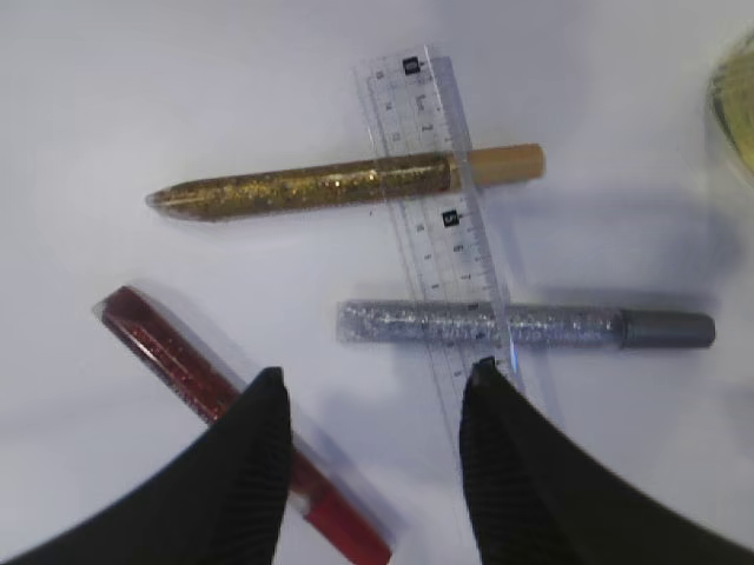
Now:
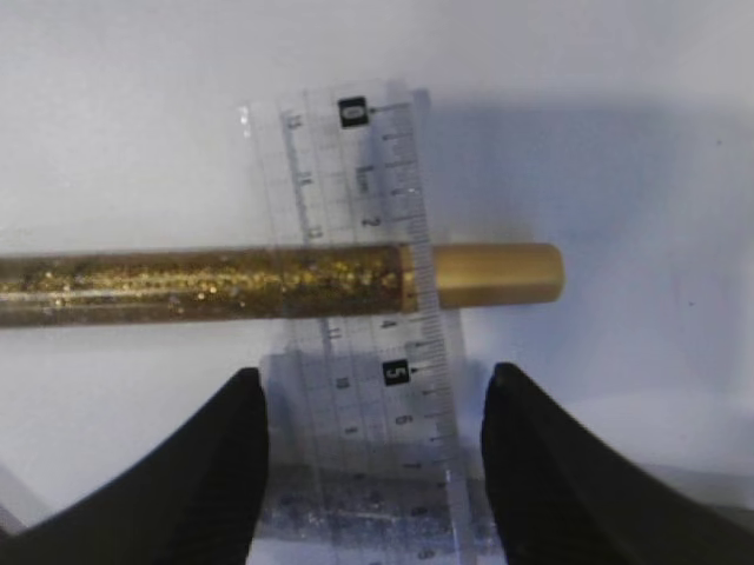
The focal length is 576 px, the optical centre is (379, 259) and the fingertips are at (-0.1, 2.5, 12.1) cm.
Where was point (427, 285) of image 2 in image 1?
[466, 176]
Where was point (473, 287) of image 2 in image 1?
[493, 175]
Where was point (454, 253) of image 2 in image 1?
[480, 155]
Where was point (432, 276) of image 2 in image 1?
[469, 170]
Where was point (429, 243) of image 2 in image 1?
[464, 150]
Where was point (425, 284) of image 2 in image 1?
[465, 176]
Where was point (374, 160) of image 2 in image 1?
[427, 97]
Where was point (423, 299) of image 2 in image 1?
[465, 185]
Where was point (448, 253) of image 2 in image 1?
[476, 156]
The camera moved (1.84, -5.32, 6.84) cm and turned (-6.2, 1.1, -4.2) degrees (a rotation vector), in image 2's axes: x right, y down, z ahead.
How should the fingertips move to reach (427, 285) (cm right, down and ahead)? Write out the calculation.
Same point in image 1: (466, 176)
Lens distortion: small
With the camera's turn undone = (466, 176) rotated by (6.2, -1.1, 4.2) degrees = (465, 118)
Shift in y = 118 − 285 = -167 px
Pixels from centre = 118 − 259 = -141 px
Depth = (focal length × move down − pixels from centre × move ahead) / shift = (576 × (-5.32) − (-141) × 6.84) / (-167) = (-3064.32 − (-964.44)) / (-167) = -2099.88 / (-167) = 12.6 cm
Right of the camera = (x − centre x) × depth / focal length = (427 − 379) × 12.6 / 576 = 1.0 cm
Down from the camera = (y − centre y) × depth / focal length = (285 − 259) × 12.6 / 576 = 0.6 cm
Offset = (right, down, depth) − fingertips = (1.0, 0.6, 12.6) − (-0.1, 2.5, 12.1) = (1.1, -1.9, 0.5) cm
If I closed now, would that point be between the fingertips? maybe
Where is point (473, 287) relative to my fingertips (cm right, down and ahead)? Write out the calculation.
Same point in image 1: (493, 175)
Lens distortion: small
With the camera's turn undone = (493, 175) rotated by (6.2, -1.1, 4.2) degrees = (492, 119)
Shift in y = 119 − 287 = -168 px
Pixels from centre = 119 − 259 = -140 px
Depth = (focal length × move down − pixels from centre × move ahead) / shift = (576 × (-5.32) − (-140) × 6.84) / (-168) = (-3064.32 − (-957.6)) / (-168) = -2106.72 / (-168) = 12.5 cm
Right of the camera = (x − centre x) × depth / focal length = (473 − 379) × 12.5 / 576 = 2.0 cm
Down from the camera = (y − centre y) × depth / focal length = (287 − 259) × 12.5 / 576 = 0.6 cm
Offset = (right, down, depth) − fingertips = (2.0, 0.6, 12.5) − (-0.1, 2.5, 12.1) = (2.1, -1.9, 0.4) cm
If I closed now, would that point be between the fingertips? maybe
